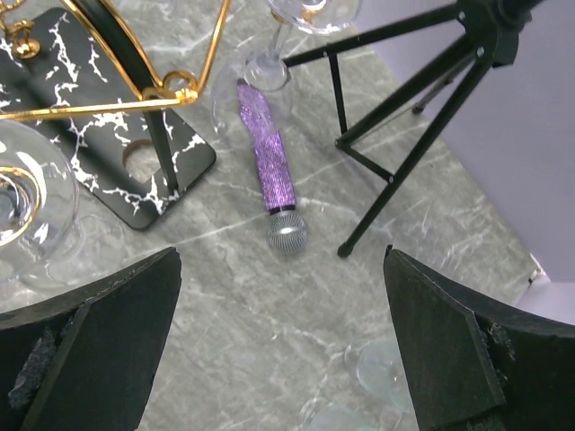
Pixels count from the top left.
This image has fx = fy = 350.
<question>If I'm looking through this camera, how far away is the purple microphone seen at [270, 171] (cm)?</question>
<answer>45.8</answer>
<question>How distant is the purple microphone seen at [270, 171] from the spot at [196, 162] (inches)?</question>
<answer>3.7</answer>
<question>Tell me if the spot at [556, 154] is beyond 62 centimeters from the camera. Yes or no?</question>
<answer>no</answer>
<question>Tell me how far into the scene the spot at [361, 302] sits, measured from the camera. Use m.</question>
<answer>0.507</answer>
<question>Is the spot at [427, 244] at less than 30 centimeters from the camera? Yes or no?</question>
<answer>no</answer>
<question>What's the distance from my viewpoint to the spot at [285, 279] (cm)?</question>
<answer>47.6</answer>
